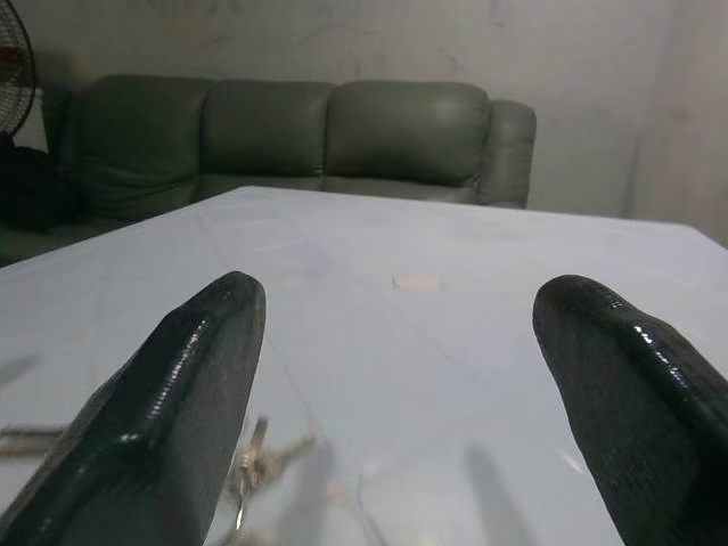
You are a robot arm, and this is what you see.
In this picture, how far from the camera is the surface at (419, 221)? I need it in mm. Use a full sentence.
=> Relative to the camera, the surface at (419, 221) sits at a depth of 782 millimetres.
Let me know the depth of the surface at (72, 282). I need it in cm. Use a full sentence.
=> The surface at (72, 282) sits 41 centimetres from the camera.
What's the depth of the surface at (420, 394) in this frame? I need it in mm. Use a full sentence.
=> The z-distance from the camera to the surface at (420, 394) is 278 millimetres.
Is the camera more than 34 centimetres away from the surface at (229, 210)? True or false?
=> true
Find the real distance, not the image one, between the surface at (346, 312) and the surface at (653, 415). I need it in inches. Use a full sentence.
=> The surface at (346, 312) and the surface at (653, 415) sit about 13 inches from each other.
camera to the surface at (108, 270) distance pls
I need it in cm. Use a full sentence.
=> From the viewpoint of this photo, the surface at (108, 270) is 44 centimetres away.
